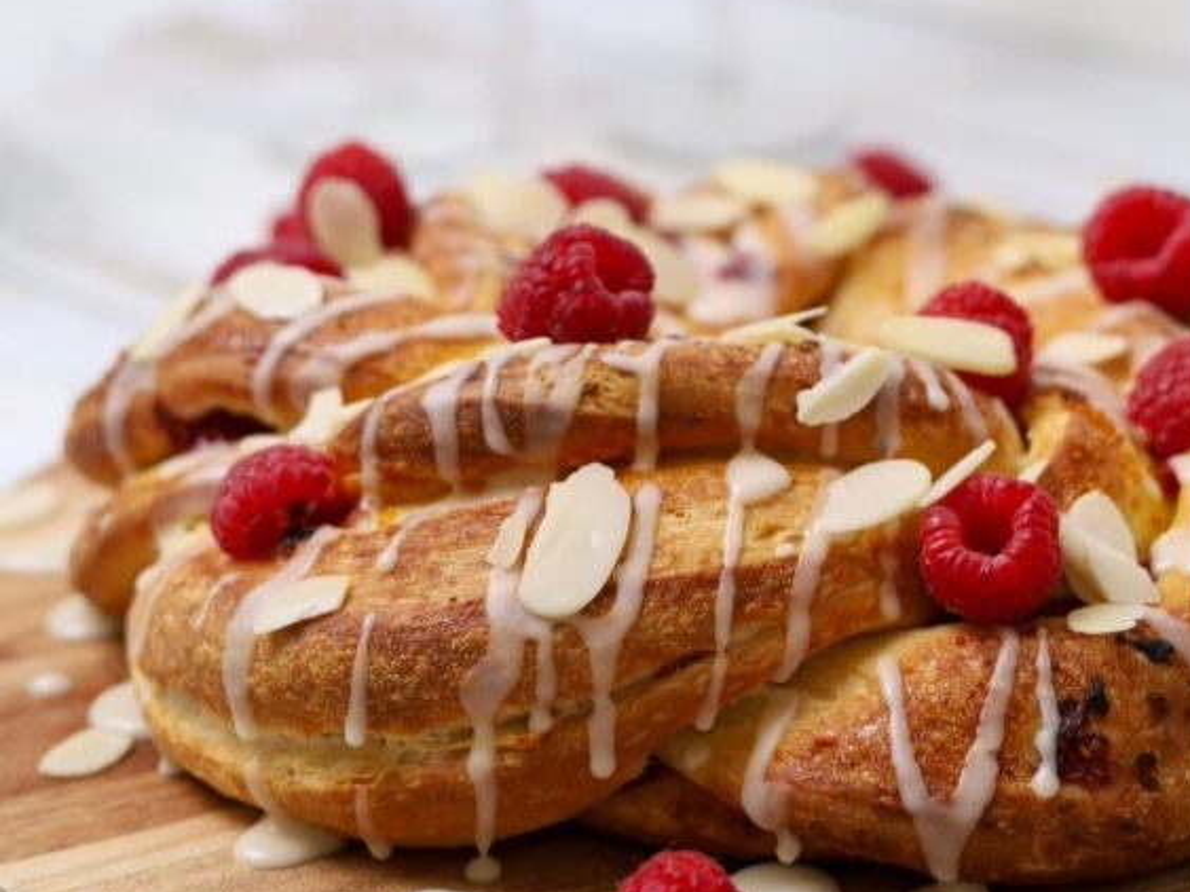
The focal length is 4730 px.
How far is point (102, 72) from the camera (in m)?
1.138
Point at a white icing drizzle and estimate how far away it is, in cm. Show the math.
Location: (497, 677)
Endpoints: (478, 850), (527, 491)
Size in pixels = √((527 - 478)² + (850 - 491)²) = 362 px
Real size ≈ 5.3 cm
Depth = focal length · real size / size in pixels = 4730 · 5.3 / 362 = 69.3 cm
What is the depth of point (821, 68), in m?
1.122
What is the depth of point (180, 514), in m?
0.756
